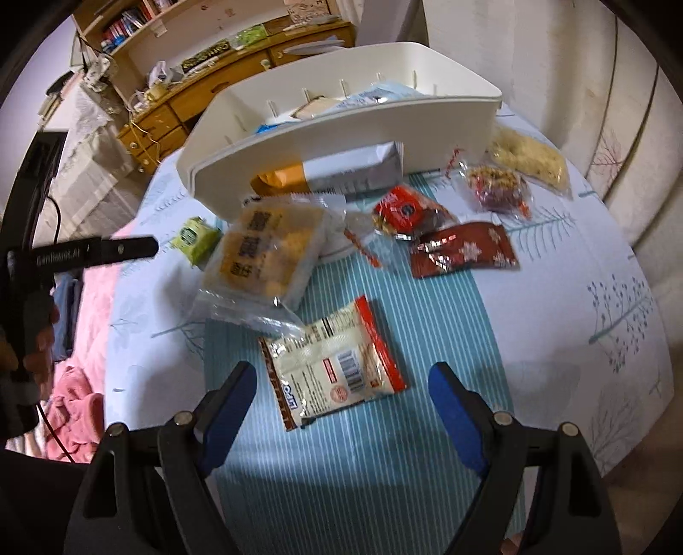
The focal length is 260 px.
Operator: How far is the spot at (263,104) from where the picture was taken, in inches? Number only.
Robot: 12.8
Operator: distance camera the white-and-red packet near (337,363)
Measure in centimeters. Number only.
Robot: 16.4
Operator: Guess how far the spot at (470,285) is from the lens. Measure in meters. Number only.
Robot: 0.179
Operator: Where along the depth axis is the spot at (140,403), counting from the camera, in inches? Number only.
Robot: 7.8
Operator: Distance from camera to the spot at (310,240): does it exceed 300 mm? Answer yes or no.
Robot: No
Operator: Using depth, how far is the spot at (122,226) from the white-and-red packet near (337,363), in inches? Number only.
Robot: 65.1
